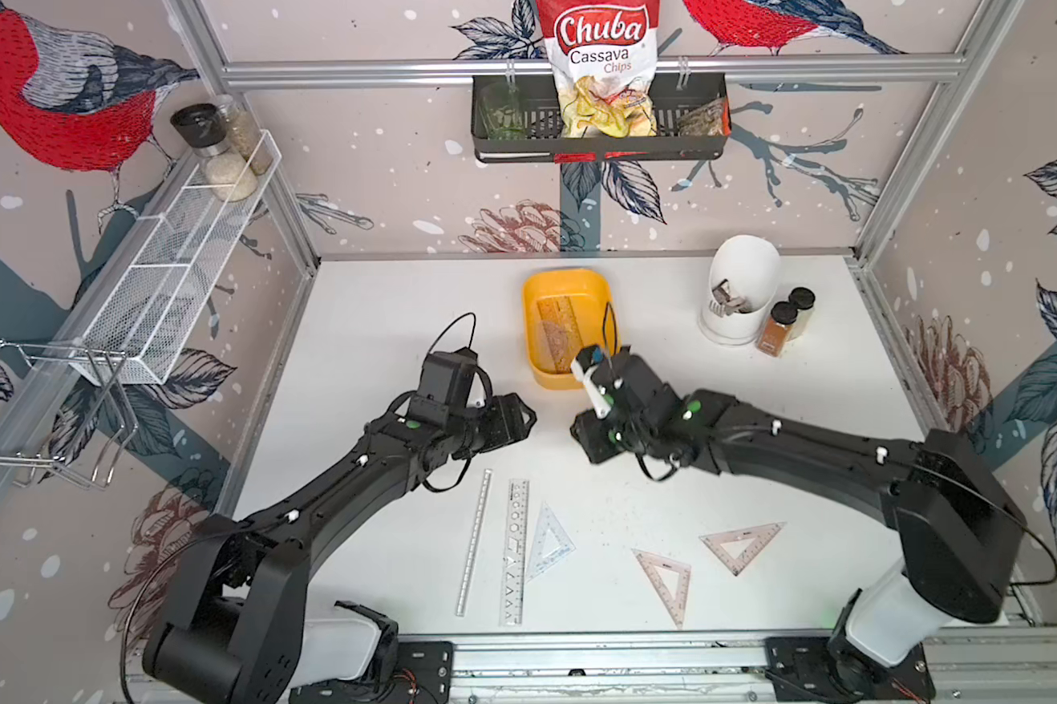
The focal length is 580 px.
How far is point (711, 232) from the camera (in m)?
1.218
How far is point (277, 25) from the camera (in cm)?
90.5
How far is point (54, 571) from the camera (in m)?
0.662
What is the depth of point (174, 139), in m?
0.807
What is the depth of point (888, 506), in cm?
46.3
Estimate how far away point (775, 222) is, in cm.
124.1
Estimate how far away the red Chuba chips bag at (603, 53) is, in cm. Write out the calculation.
Real size ~ 16.0 cm
Edges: (548, 53), (658, 53)
Size in the image = 658 - 548 = 110 px
Distance from the camera = focal length * real size / size in the image = 580 * 16.0 / 110 = 84.4 cm
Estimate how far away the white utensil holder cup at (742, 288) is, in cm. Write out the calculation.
Real size ~ 19.9 cm
Edges: (734, 343), (750, 233)
Size in the image = sqrt((750 - 734)**2 + (343 - 233)**2) = 111 px
Distance from the camera = focal length * real size / size in the image = 580 * 19.9 / 111 = 104.0 cm
